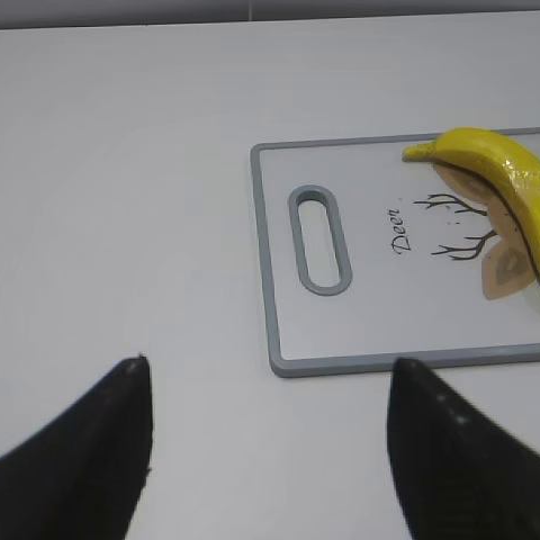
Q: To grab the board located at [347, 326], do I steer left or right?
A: Right.
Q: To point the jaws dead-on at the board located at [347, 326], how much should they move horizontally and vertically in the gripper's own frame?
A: Right: 58 mm; down: 112 mm.
